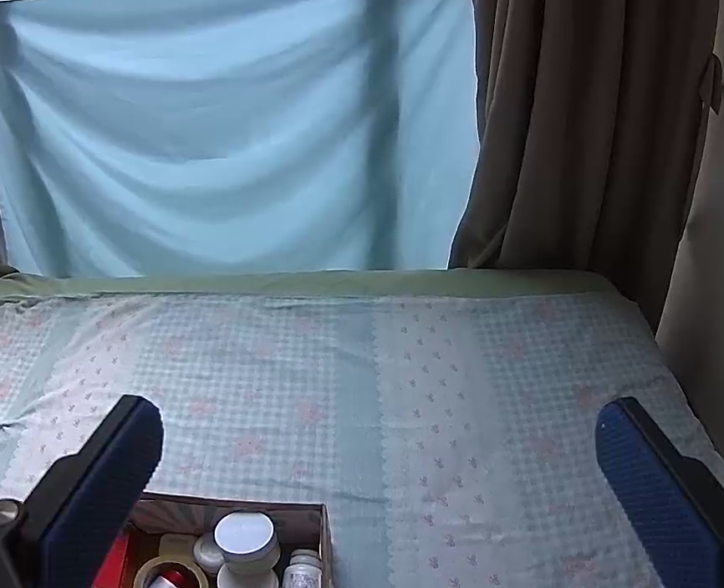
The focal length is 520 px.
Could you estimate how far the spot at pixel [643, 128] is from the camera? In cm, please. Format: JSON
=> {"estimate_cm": 86.3}
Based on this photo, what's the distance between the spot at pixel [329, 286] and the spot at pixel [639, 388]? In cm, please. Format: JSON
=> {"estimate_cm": 61.0}
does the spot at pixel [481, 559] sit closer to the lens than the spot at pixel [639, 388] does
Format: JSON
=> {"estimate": true}
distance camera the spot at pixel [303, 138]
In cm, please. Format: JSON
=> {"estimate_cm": 110.0}
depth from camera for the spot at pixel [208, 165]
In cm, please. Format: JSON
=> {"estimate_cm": 113.1}
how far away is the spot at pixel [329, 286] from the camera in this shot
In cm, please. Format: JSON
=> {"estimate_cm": 100.9}
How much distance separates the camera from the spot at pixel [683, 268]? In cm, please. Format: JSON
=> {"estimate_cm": 95.3}
